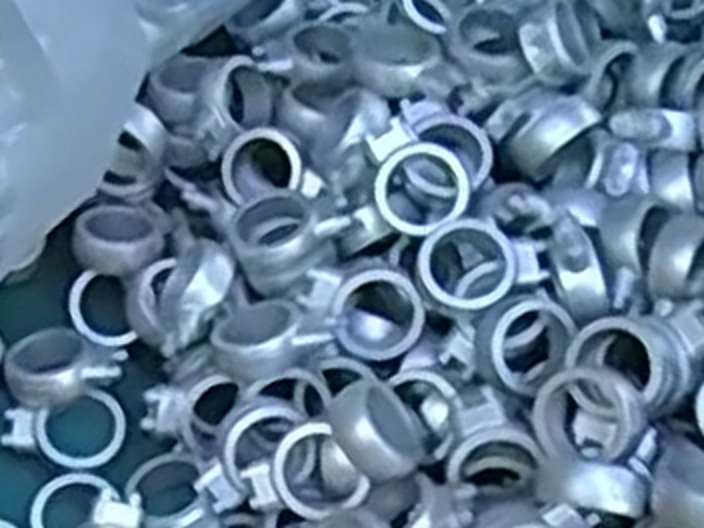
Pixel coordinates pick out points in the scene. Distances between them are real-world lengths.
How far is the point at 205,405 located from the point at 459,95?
115mm

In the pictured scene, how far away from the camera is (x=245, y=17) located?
44.7cm

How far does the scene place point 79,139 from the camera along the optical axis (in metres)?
0.344

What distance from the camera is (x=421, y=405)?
1.222 ft

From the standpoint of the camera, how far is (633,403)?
1.113 feet

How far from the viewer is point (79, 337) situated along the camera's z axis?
15.37 inches

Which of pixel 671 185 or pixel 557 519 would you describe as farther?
pixel 671 185

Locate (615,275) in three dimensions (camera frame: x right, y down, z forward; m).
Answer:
(0.068, 0.003, 0.366)

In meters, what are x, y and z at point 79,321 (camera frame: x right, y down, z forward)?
(-0.080, 0.017, 0.394)

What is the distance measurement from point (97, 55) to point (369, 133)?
8.6 centimetres

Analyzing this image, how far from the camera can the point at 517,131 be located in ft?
1.295

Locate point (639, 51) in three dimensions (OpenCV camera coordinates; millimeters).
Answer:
(84, -63, 414)

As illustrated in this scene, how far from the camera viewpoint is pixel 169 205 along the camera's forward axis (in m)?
0.423

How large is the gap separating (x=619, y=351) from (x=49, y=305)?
6.42 inches

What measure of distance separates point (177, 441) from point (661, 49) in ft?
0.596

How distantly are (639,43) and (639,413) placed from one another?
12.7 cm

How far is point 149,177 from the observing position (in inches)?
16.21

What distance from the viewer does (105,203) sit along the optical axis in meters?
0.408

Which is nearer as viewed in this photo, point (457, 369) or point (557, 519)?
point (557, 519)
